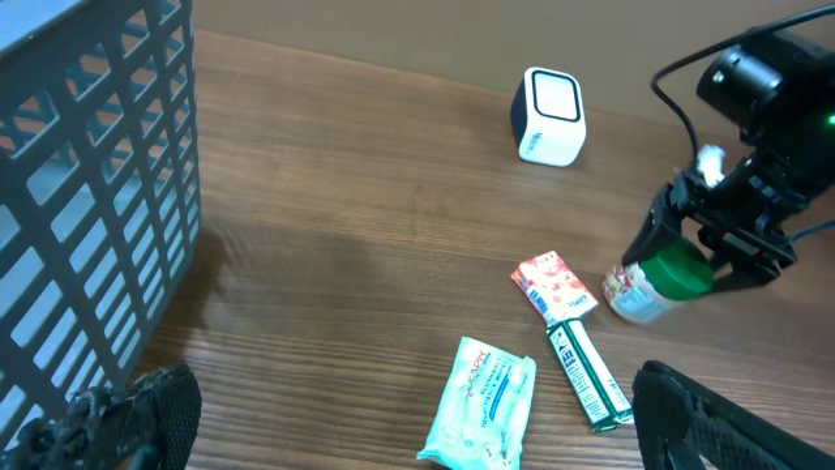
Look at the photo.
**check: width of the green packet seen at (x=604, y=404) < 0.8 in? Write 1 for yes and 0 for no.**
0

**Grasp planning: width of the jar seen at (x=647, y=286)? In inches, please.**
2.1 in or so.

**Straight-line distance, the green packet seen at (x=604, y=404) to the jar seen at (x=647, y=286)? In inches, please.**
That's roughly 4.8 in.

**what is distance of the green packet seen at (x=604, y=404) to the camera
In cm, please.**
Roughly 35.5 cm.

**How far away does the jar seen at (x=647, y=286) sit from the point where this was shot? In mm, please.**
It's 405 mm away.

